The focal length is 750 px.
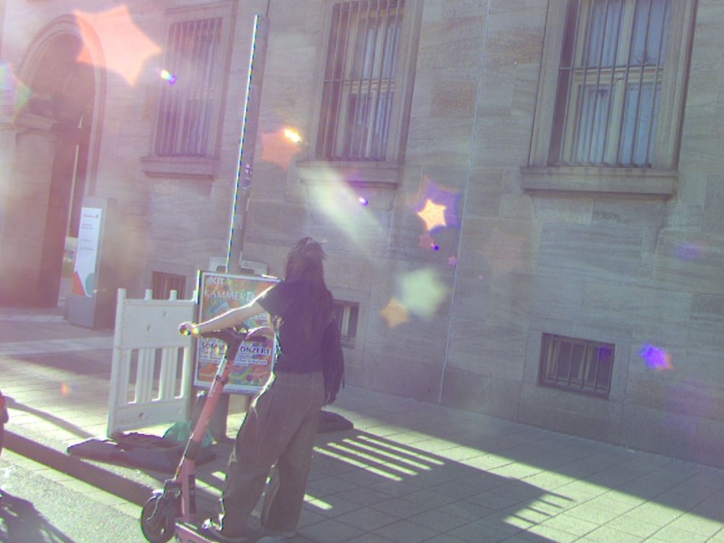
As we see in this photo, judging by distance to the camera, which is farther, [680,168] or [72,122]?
[72,122]

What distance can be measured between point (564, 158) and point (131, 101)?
7.72m

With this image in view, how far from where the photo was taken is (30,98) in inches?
603

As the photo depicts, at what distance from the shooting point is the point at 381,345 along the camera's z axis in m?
8.98

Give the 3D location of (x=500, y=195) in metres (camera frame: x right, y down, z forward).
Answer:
(1.50, -0.79, 8.04)

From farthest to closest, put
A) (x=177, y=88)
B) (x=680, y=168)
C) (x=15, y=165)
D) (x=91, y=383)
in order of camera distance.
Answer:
(x=15, y=165), (x=177, y=88), (x=91, y=383), (x=680, y=168)

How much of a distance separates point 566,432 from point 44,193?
464 inches

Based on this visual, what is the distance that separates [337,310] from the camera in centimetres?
433

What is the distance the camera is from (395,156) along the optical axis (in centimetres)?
900

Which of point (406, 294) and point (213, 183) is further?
point (213, 183)

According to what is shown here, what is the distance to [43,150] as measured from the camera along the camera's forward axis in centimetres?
1549

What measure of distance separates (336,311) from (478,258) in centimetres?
416

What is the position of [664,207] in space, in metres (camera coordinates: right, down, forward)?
(2.86, -0.59, 6.78)

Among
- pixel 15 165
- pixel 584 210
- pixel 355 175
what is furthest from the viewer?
pixel 15 165

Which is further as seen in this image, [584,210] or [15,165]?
[15,165]

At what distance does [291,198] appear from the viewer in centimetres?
1019

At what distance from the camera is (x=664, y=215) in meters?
6.75

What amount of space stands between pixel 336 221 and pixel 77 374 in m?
3.31

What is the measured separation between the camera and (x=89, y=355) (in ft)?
34.1

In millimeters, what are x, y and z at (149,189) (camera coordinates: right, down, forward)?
(-3133, -1182, 12341)

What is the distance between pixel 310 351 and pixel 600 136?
15.8 ft

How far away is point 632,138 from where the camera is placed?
7353 millimetres

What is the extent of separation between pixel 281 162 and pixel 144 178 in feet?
9.68
